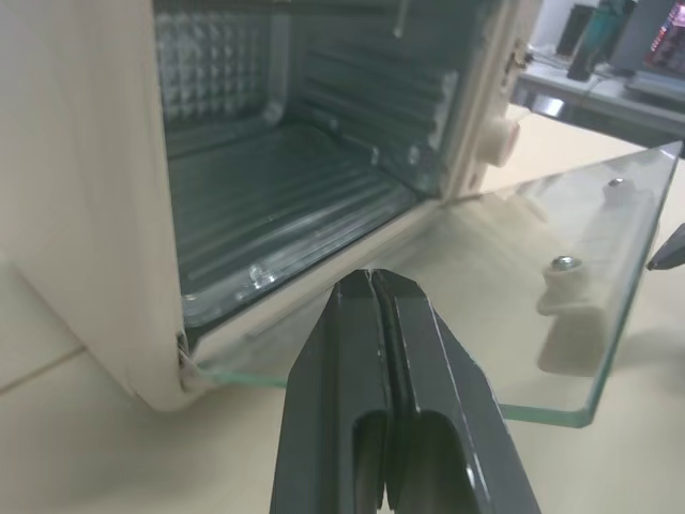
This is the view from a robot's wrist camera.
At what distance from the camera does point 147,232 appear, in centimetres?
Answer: around 12.3 centimetres
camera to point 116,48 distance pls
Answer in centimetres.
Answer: around 9.6 centimetres
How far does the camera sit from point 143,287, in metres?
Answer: around 0.133 metres
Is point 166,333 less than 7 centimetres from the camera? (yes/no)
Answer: no
